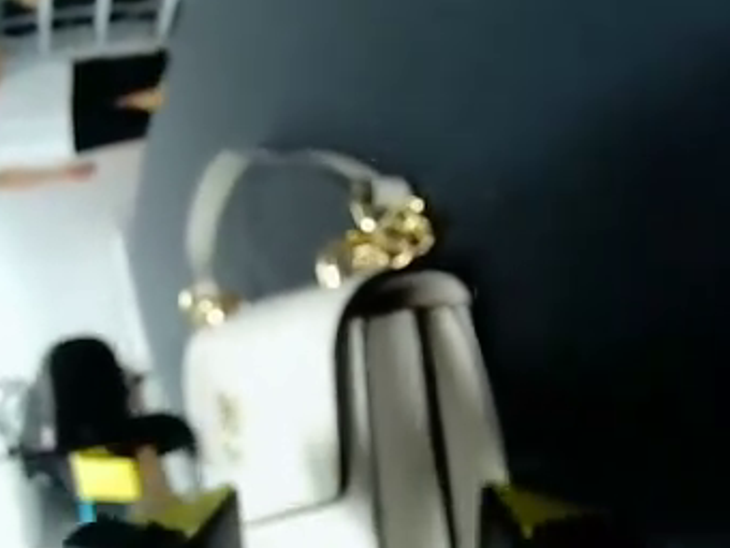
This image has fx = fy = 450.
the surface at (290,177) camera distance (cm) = 21
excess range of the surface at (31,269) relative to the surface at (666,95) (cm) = 211
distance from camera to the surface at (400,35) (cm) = 14
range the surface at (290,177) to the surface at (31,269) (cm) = 276
